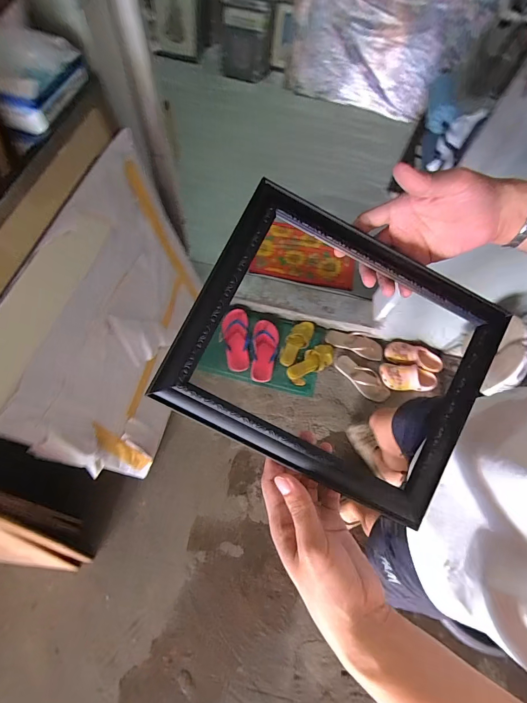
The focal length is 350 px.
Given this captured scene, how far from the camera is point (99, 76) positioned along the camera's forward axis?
0.843m

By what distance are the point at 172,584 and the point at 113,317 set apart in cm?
86.2

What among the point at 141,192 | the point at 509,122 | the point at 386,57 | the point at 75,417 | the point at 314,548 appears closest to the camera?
the point at 314,548

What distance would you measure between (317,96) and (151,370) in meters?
2.036

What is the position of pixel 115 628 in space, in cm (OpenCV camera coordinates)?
(-45.1, 84.7, 106.5)

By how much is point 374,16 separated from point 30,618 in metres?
3.064

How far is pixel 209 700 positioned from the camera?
993 mm

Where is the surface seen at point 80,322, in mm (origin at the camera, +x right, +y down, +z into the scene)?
(-442, -69, 842)

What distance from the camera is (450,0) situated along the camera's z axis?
1.828m

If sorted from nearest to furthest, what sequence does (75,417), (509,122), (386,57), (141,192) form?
(509,122) < (75,417) < (141,192) < (386,57)

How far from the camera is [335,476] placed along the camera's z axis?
0.329 m

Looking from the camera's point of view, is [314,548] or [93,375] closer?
[314,548]

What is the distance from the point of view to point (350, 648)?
24.8cm

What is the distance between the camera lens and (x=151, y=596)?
3.617 ft

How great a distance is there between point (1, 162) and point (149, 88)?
0.511 metres

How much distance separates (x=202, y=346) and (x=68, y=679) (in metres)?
1.292

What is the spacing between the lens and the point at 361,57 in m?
2.002

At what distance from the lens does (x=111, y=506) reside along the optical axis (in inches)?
46.87

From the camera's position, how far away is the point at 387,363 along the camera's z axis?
141.7 cm

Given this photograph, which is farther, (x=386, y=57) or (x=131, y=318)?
(x=386, y=57)

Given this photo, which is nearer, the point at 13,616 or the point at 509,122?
the point at 509,122

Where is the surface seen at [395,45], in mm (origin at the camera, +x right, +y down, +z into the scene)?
(733, -1700, 1937)

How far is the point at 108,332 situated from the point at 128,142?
496 millimetres
